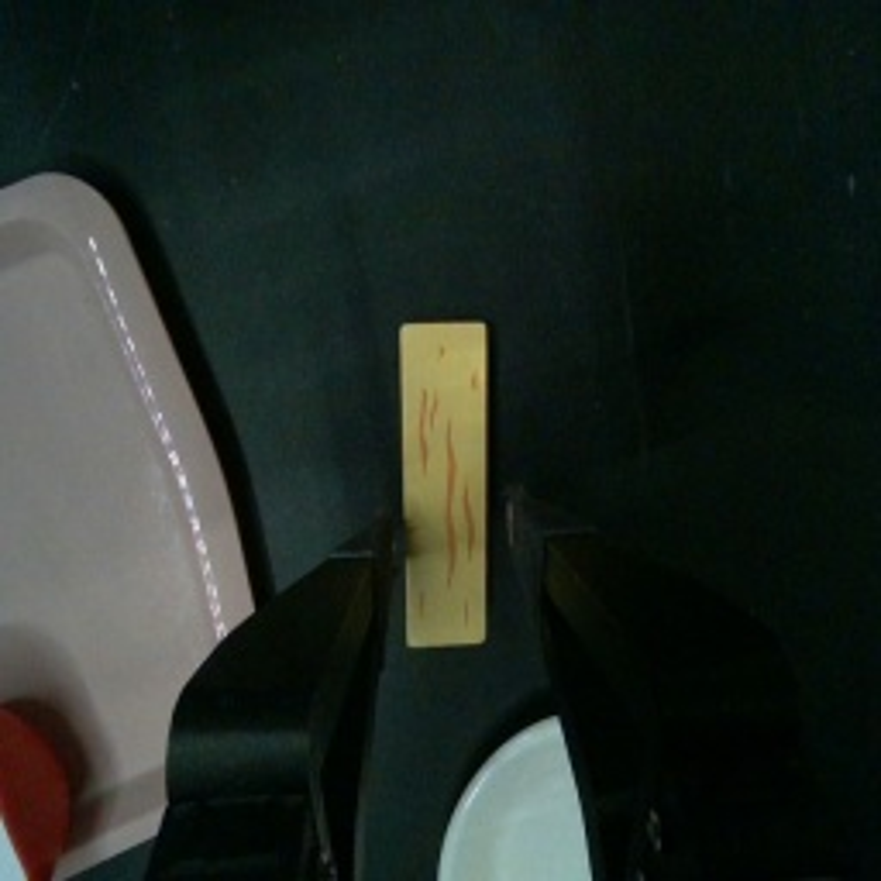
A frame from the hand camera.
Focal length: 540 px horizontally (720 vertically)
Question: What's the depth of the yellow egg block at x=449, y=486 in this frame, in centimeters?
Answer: Somewhere near 17.1 cm.

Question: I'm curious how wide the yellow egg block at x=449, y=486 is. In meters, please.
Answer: That'd be about 0.026 m.

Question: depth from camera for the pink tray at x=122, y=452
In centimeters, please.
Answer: Looks like 17.3 cm.

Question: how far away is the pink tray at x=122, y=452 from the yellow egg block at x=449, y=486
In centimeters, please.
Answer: It's about 10.6 cm.

